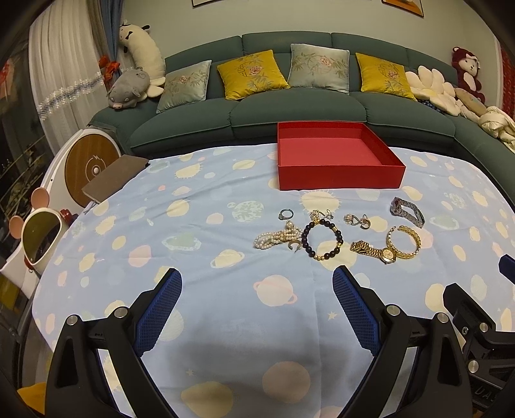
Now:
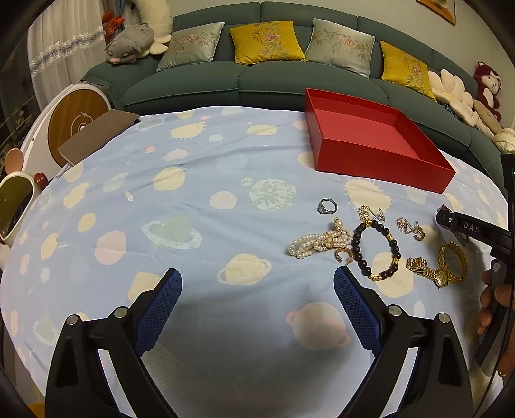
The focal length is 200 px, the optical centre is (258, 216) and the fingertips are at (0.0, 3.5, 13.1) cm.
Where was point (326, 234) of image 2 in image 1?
[279, 232]
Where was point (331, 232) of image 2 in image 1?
[284, 230]
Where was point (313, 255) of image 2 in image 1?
[273, 246]
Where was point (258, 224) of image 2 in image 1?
[237, 231]
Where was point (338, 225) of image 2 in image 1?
[289, 225]
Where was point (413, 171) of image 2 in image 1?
[365, 175]
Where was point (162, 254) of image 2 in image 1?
[176, 255]
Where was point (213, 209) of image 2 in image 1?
[209, 225]
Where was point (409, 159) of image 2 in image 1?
[361, 167]
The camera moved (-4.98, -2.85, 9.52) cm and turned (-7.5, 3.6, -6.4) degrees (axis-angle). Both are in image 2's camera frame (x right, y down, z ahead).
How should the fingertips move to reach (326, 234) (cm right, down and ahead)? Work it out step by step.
Match in image 1: (279, 232)
Lens distortion: small
Corrected for the turn = (279, 232) rotated by (7.5, -3.6, 6.4) degrees = (266, 207)
Parallax in x = 266 - 326 = -60 px
Pixels from centre = 266 - 258 = 8 px
Depth = (focal length × move right - pixels from centre × move ahead) / parallax = (200 × (-4.98) - 8 × 9.52) / (-60) = (-996 - 76.16) / (-60) = -1072.16 / (-60) = 17.9 cm
Right of the camera ≈ 6.3 cm
Down from the camera ≈ 1.7 cm
From the fingertips = (right, down, depth) - fingertips = (6.3, 1.7, 17.9) - (0.0, 3.5, 13.1) = (6.3, -1.8, 4.8) cm
Between the fingers? no
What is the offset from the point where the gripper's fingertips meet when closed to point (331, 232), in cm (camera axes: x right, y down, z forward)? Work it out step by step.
Match in image 1: (284, 230)
Lens distortion: small
Corrected for the turn = (284, 230) rotated by (7.5, -3.6, 6.4) degrees = (271, 206)
Parallax in x = 271 - 331 = -60 px
Pixels from centre = 271 - 258 = 13 px
Depth = (focal length × move right - pixels from centre × move ahead) / parallax = (200 × (-4.98) - 13 × 9.52) / (-60) = (-996 - 123.76) / (-60) = -1119.76 / (-60) = 18.7 cm
Right of the camera ≈ 7.1 cm
Down from the camera ≈ 1.6 cm
From the fingertips = (right, down, depth) - fingertips = (7.1, 1.6, 18.7) - (0.0, 3.5, 13.1) = (7.1, -1.9, 5.6) cm
Between the fingers? no
